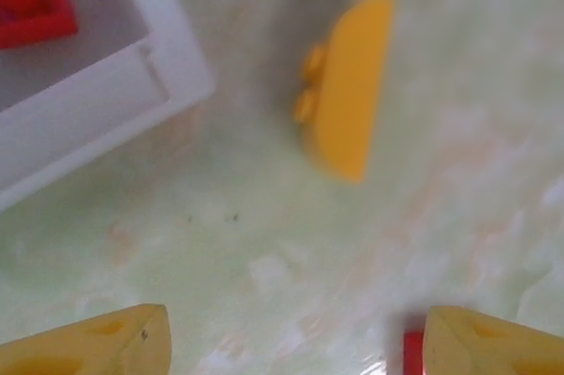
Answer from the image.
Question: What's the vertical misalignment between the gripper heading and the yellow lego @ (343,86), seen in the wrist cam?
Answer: Up by 0.011 metres.

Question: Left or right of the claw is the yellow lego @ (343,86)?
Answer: Right.

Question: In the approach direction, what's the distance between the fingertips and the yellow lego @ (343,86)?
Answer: Approximately 0.083 metres.

